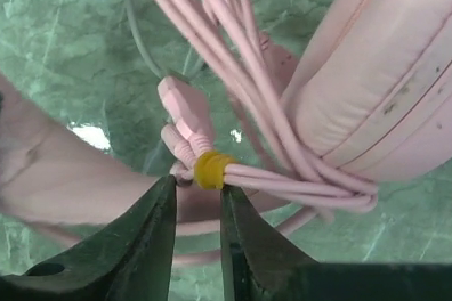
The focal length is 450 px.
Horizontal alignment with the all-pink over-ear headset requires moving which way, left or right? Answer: right
